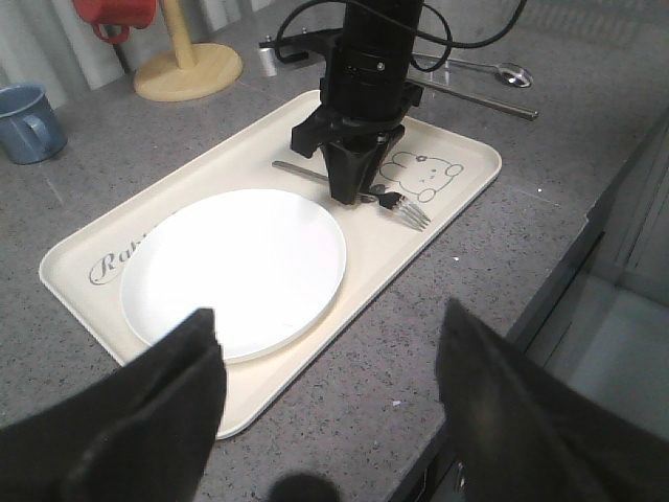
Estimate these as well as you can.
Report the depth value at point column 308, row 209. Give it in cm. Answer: It's about 46.4 cm away.
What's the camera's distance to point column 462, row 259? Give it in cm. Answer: Looks like 42.2 cm.
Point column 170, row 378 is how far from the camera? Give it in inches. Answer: It's roughly 3.3 in from the lens.
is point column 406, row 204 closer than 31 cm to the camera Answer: no
